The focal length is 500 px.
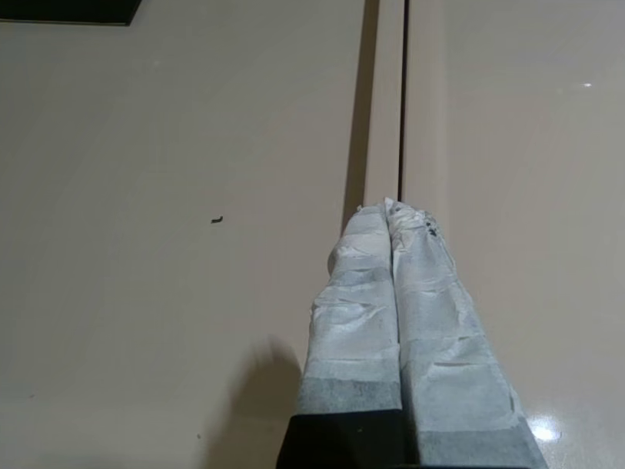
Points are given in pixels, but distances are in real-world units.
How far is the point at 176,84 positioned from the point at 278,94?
0.063 metres

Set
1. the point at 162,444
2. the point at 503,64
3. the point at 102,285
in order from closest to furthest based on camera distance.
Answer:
the point at 162,444 → the point at 102,285 → the point at 503,64

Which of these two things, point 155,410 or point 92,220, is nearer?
point 155,410

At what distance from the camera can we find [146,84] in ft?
1.010

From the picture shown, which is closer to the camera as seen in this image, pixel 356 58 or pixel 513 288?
pixel 513 288

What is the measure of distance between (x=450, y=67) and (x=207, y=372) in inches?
8.67

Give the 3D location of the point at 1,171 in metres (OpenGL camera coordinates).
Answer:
(-0.170, 0.034, -0.283)

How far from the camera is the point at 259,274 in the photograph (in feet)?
0.783

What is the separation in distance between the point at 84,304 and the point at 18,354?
0.111 feet

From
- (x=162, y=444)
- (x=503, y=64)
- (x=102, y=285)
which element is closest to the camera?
(x=162, y=444)

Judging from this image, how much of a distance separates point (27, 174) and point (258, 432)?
192mm

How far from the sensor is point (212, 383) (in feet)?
0.705

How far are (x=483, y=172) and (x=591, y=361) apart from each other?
0.348ft

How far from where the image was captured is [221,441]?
0.202 meters

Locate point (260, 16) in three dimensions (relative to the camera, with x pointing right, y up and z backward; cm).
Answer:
(-3.3, 14.4, -33.1)

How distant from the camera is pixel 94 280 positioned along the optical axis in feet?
0.804

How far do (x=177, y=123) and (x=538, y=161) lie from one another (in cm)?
20.2

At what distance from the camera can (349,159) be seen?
268 mm

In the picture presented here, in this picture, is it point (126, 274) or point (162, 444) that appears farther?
point (126, 274)

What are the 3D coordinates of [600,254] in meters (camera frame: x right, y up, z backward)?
(0.138, -0.010, -0.227)

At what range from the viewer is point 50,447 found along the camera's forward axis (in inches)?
8.17

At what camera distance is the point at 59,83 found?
0.314 metres

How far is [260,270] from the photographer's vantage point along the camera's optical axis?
0.240 metres
